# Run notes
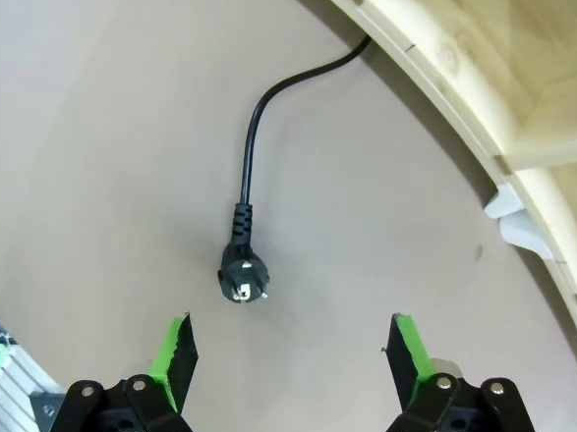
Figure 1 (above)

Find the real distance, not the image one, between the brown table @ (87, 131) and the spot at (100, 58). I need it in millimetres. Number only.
67
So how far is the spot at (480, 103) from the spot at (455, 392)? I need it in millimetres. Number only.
240
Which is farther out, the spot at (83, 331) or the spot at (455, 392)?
spot at (83, 331)
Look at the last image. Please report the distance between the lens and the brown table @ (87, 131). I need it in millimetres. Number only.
254
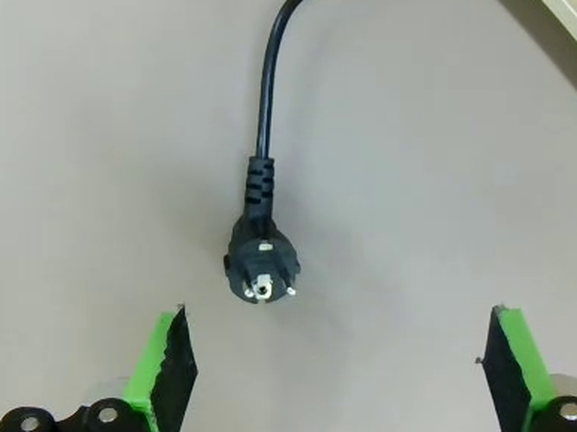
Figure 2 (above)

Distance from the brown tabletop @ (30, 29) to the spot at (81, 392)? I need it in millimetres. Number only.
204
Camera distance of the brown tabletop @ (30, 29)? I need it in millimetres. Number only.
266
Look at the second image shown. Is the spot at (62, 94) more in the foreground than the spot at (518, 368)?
no
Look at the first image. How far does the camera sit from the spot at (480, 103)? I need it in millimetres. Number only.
248
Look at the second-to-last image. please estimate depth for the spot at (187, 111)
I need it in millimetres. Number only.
271
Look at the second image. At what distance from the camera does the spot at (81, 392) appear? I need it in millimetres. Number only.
280
